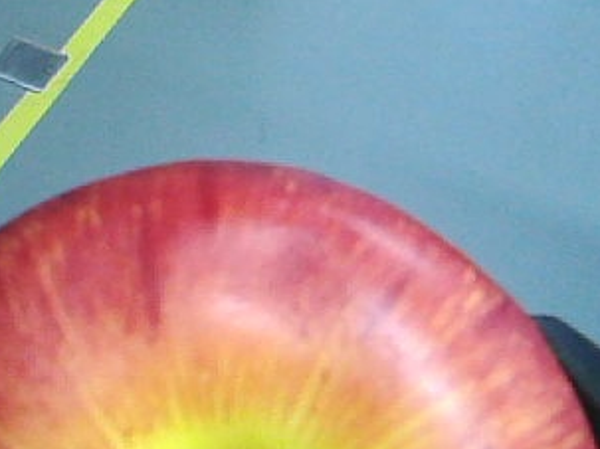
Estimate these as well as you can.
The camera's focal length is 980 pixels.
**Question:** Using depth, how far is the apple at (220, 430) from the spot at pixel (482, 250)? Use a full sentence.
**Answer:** The Euclidean distance from the apple at (220, 430) to the spot at pixel (482, 250) measures 5.4 feet.

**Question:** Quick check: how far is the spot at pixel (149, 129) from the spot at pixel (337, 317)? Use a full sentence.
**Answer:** The straight-line distance between the spot at pixel (149, 129) and the spot at pixel (337, 317) is 5.5 feet.

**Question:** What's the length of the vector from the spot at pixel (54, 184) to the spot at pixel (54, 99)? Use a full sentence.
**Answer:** The straight-line distance between the spot at pixel (54, 184) and the spot at pixel (54, 99) is 0.7 feet.

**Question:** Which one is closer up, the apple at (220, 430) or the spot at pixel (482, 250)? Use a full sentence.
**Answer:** Between the apple at (220, 430) and the spot at pixel (482, 250), the one closer to the camera is the apple at (220, 430).

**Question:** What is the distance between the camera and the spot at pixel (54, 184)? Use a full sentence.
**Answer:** The camera depth at the spot at pixel (54, 184) is 5.3 feet.

